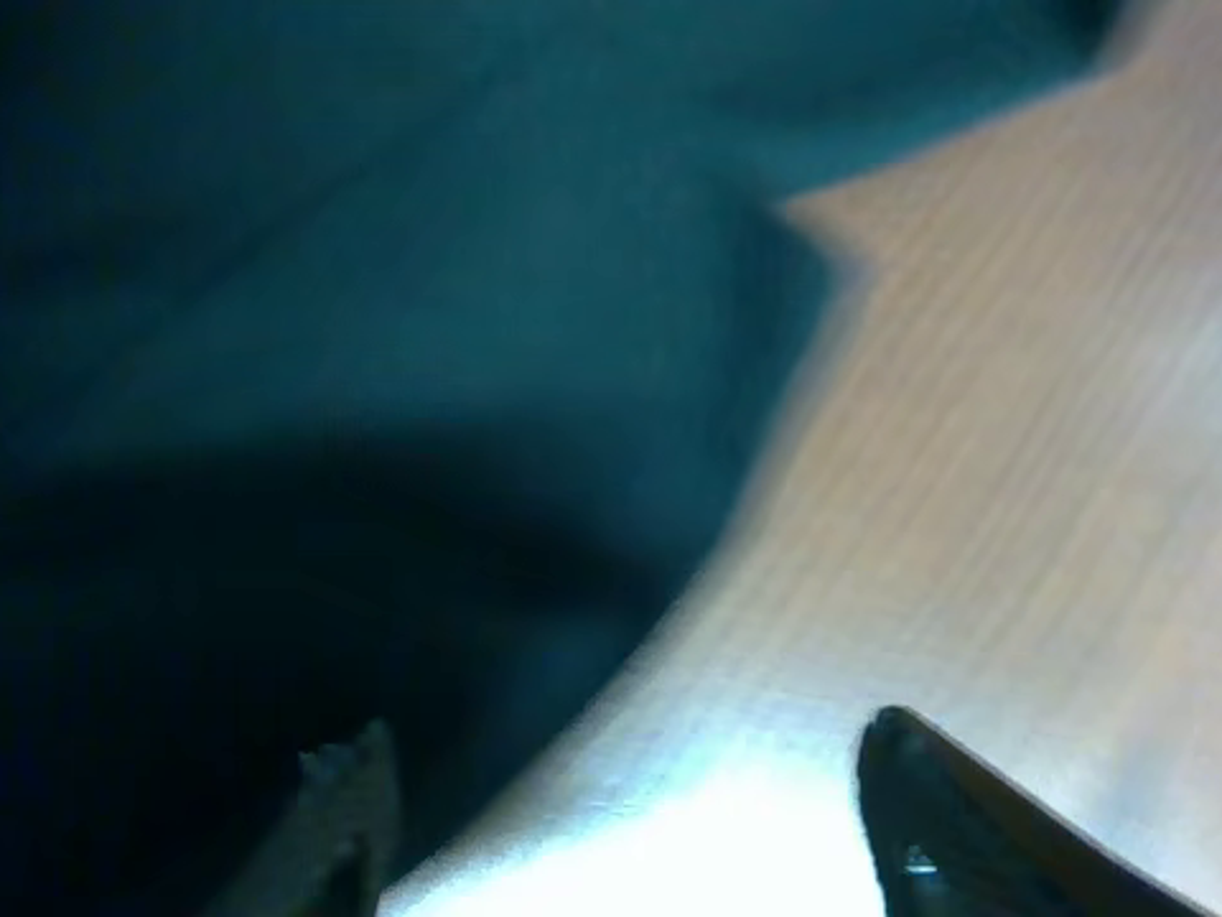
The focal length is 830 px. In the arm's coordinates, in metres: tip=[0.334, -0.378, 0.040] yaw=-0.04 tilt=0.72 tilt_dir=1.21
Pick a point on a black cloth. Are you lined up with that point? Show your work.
Black cloth: pixel (268, 383)
Going straight down, the gripper lands at: (556, 719)
Gap right in the picture ≈ -0.048 m
Gap up in the picture ≈ 0.051 m
Picture right, in the arm's axes = (cos(yaw), sin(yaw)) = (cos(-0.04), sin(-0.04)) = (0.999, -0.040)
Picture up, in the arm's axes = (-sin(yaw), cos(yaw)) = (0.040, 0.999)
Move = gap right * picture right + gap up * picture up = -0.048 * (0.999, -0.040) + 0.051 * (0.040, 0.999) = (-0.046, 0.053) m
Target = tip + move = (0.334, -0.378) + (-0.046, 0.053) = (0.288, -0.325) m
Distance to move = sqrt((-0.046)^2 + 0.053^2) = 0.070 m
Lined up (within 0.02 m)? 0.070 >= 0.02, so no
